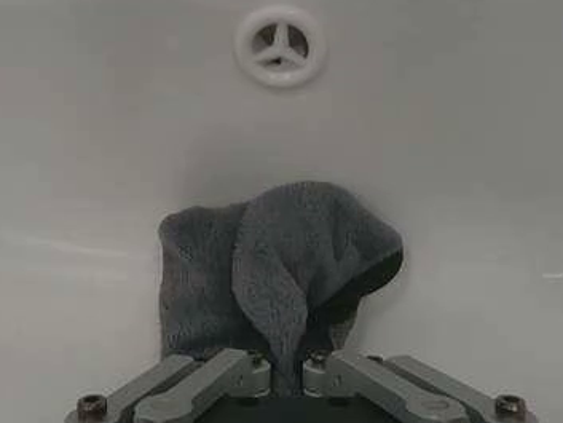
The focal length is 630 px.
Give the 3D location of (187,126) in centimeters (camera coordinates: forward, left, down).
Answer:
(21.5, 3.3, -3.0)

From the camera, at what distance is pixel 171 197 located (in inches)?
9.16

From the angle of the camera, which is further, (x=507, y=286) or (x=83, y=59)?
(x=507, y=286)

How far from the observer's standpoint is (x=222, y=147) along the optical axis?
22.0 centimetres

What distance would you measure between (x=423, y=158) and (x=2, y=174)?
156mm

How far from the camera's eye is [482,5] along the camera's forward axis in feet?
0.608

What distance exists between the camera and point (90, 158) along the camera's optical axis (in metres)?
0.225

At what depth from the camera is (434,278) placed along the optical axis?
0.234 metres

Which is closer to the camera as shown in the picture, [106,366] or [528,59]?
[528,59]

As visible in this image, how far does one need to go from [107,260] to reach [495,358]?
5.90 inches

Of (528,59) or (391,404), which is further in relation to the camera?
(528,59)

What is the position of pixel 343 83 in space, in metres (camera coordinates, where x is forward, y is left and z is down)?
(0.202, -0.020, -0.042)

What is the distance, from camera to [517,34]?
0.189 meters

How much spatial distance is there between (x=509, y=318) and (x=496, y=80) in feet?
0.286

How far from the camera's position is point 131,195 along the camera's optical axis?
0.765 ft

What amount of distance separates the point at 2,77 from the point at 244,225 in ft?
0.325

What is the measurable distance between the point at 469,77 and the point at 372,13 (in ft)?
0.123

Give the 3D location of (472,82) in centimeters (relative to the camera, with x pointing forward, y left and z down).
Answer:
(19.9, -6.0, -4.1)

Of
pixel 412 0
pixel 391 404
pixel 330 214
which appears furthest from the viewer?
pixel 330 214

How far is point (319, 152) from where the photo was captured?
0.716 feet

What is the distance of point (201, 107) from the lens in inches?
8.29

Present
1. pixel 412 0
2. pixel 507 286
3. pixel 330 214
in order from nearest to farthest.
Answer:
pixel 412 0 → pixel 330 214 → pixel 507 286

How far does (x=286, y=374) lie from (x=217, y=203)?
8.2 cm
